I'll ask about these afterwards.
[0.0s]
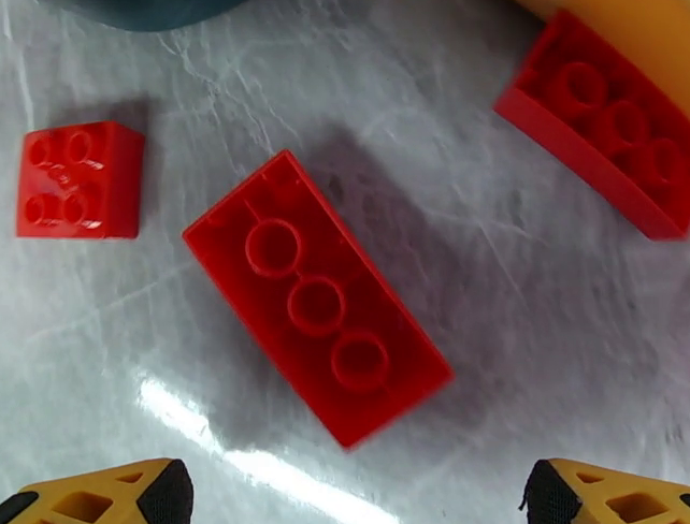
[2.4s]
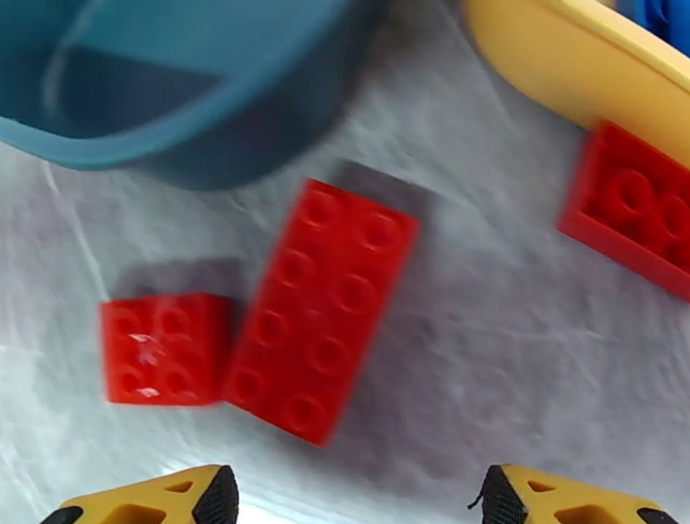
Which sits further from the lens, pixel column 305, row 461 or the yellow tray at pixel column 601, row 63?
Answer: pixel column 305, row 461
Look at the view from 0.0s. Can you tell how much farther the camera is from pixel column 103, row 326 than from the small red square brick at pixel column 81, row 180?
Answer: about 0.022 metres
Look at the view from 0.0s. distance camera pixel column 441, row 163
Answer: about 0.120 metres
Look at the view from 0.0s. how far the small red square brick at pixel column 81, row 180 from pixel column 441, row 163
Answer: about 0.098 metres
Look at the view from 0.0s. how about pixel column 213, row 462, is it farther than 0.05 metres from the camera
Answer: yes
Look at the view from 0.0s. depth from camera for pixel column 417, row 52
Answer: about 0.119 metres
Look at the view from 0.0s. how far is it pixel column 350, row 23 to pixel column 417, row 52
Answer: about 0.021 metres
